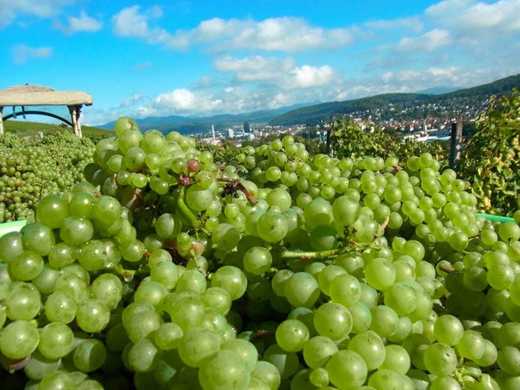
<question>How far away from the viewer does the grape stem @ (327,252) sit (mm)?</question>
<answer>262 millimeters</answer>
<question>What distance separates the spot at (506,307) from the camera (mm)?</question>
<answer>265 millimeters</answer>
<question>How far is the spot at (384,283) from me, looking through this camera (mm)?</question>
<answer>257 millimeters</answer>
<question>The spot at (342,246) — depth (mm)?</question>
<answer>264 millimeters</answer>
